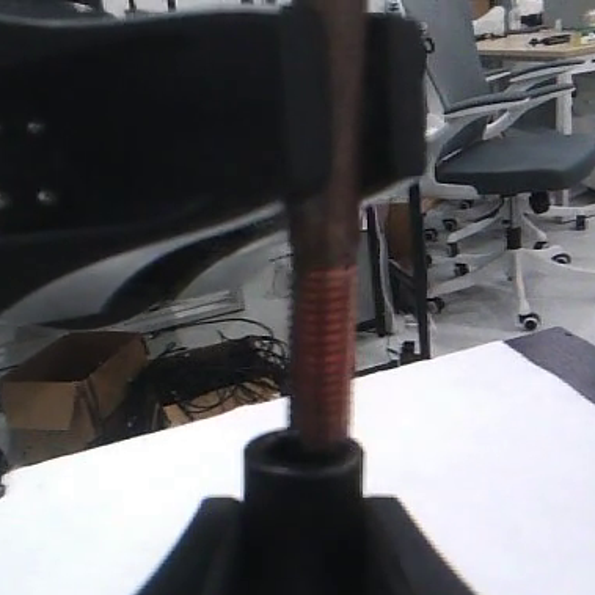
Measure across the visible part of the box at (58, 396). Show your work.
Real size ~ 36.1 cm
Opposite edges: (3, 412), (136, 375)
Size in the image = sqrt((136 - 3)**2 + (412 - 375)**2) = 138 px
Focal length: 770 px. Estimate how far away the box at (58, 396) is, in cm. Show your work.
Distance = focal length * real size / size in the image = 770 * 36.1 / 138 = 201.4 cm
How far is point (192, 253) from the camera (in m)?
0.14
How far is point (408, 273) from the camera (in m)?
2.60
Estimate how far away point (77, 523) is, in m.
0.62
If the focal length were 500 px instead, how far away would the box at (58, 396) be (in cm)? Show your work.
Distance = focal length * real size / size in the image = 500 * 36.1 / 138 = 130.8 cm
